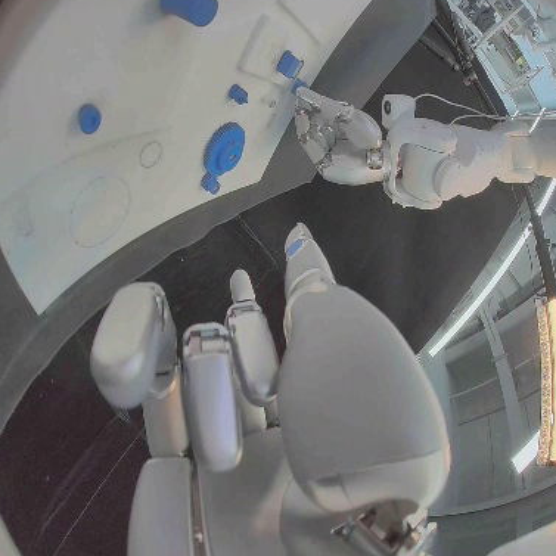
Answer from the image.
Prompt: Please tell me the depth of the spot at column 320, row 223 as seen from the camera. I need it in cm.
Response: 100.5 centimeters

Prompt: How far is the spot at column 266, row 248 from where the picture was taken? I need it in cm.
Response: 96.6 centimeters

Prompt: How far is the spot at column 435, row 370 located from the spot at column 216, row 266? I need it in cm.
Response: 243.5 centimeters

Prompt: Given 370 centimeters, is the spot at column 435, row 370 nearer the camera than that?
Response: Yes

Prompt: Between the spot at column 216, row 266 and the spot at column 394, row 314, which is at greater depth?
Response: The spot at column 394, row 314

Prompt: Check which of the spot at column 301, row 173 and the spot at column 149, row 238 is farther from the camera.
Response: The spot at column 301, row 173

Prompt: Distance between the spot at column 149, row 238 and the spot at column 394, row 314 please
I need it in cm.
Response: 117.3 centimeters

